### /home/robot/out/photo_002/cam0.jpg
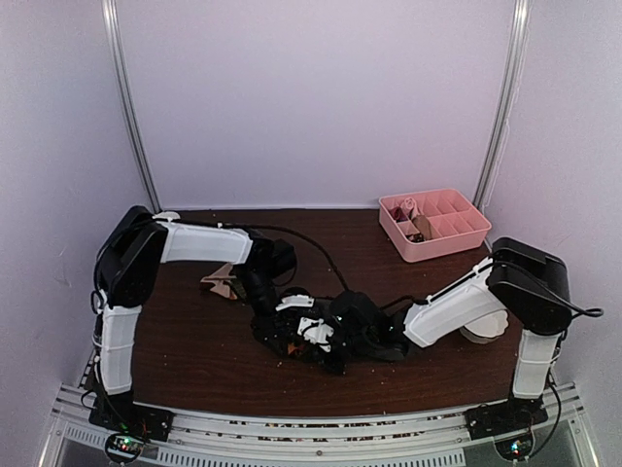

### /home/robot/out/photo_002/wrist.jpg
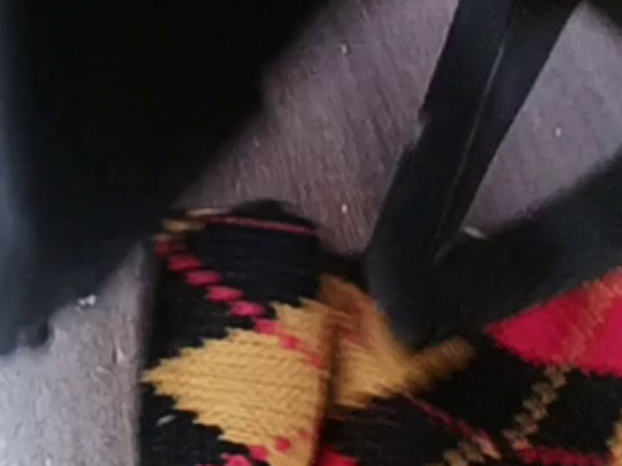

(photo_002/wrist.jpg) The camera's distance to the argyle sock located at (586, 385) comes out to 11.7 centimetres.
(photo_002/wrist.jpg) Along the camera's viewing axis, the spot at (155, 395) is 8.6 centimetres out.
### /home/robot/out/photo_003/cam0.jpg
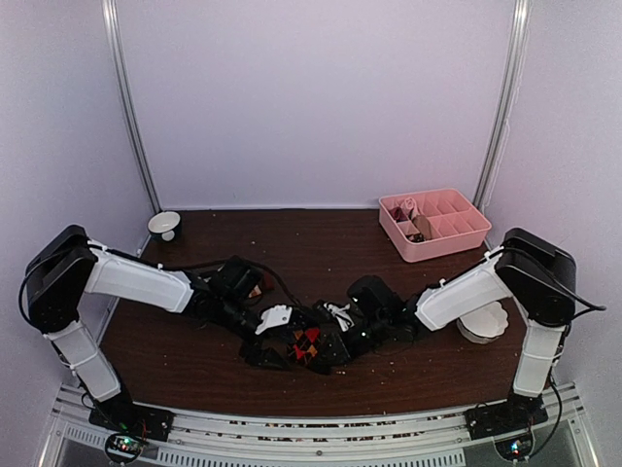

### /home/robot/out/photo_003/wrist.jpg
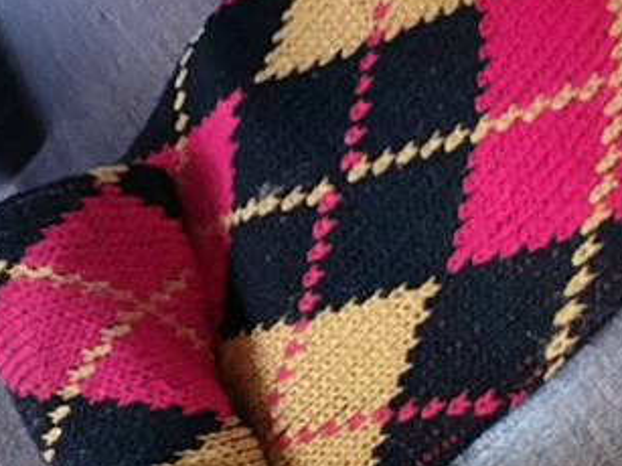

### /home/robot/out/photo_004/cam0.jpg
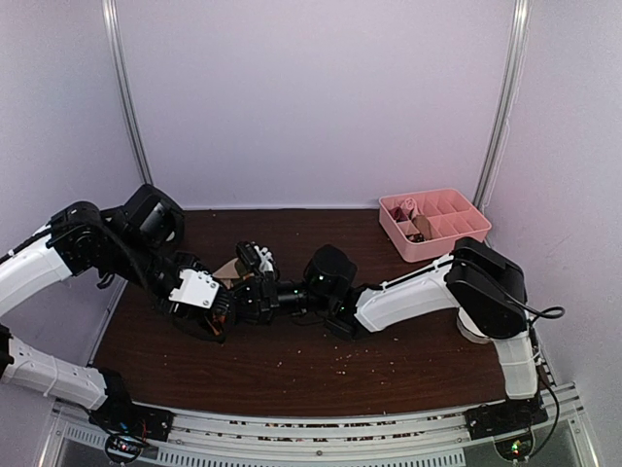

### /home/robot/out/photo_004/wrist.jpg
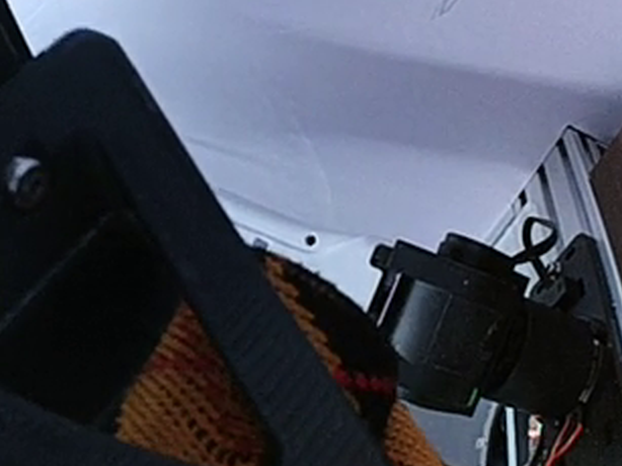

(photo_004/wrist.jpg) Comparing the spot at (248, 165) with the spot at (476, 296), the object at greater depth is the spot at (248, 165).
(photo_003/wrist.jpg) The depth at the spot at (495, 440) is 8.5 centimetres.
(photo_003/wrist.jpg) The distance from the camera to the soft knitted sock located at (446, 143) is 8.3 centimetres.
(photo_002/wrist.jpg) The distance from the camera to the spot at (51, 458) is 10.4 centimetres.
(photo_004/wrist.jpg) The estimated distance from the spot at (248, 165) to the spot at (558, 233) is 27.5 centimetres.
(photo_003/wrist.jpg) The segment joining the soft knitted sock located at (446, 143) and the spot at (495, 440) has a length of 3.8 centimetres.
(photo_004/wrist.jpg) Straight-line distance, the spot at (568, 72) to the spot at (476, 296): 26.1 centimetres.
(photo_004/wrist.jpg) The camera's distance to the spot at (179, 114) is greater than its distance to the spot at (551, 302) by 14.9 centimetres.
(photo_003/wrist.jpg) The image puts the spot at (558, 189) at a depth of 7.5 centimetres.
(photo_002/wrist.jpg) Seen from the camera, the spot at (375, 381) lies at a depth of 10.9 centimetres.
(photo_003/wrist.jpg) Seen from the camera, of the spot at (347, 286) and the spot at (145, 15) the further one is the spot at (145, 15).
